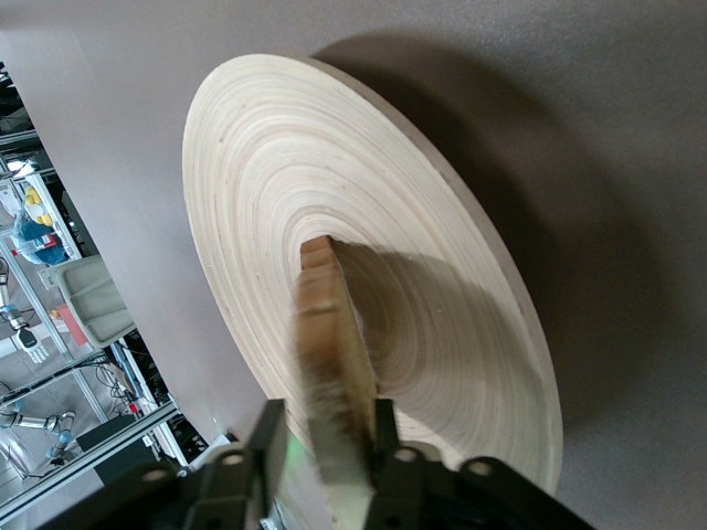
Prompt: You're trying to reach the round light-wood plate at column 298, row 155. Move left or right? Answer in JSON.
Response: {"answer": "left"}

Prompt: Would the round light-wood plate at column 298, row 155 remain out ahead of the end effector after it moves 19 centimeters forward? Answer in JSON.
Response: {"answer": false}

